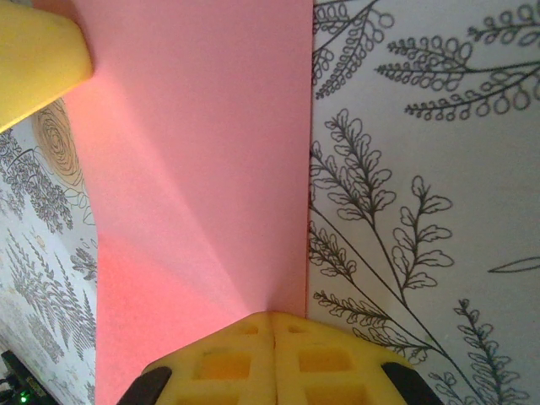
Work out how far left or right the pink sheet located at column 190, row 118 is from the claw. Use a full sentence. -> The side offset from the fingertips to the pink sheet located at column 190, row 118 works out to 0.021 m left.
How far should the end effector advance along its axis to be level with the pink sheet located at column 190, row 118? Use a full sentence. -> For the fingertips to be even with the pink sheet located at column 190, row 118, the arm must advance 0.013 m.
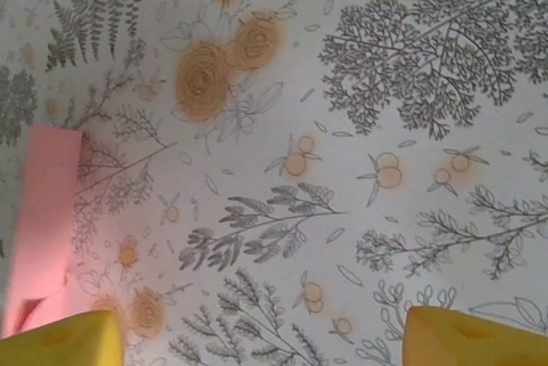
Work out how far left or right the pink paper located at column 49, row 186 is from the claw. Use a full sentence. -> The side offset from the fingertips to the pink paper located at column 49, row 186 works out to 0.140 m left.
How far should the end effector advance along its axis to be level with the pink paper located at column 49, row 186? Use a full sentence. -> For the fingertips to be even with the pink paper located at column 49, row 186, the arm must advance 0.238 m.
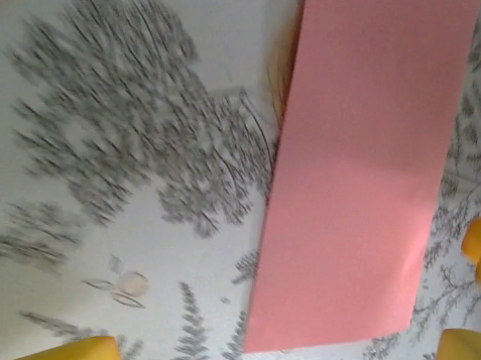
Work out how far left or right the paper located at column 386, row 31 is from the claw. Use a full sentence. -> The side offset from the fingertips to the paper located at column 386, row 31 works out to 0.044 m right.
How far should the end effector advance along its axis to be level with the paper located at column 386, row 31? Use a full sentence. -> For the fingertips to be even with the paper located at column 386, row 31, the arm must advance 0.102 m.
